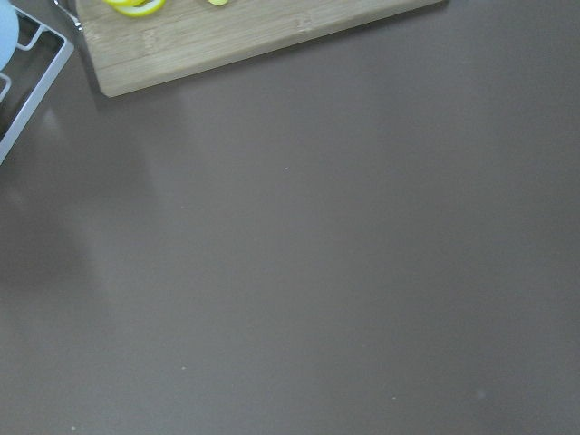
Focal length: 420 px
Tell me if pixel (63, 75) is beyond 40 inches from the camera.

No

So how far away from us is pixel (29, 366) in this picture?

14.5 inches

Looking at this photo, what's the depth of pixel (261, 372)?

14.7 inches

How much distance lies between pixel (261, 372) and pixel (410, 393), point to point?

5.3 inches

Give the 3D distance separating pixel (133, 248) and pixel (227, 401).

6.2 inches

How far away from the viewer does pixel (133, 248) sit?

14.7 inches

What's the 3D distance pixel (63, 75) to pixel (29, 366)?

10.2 inches

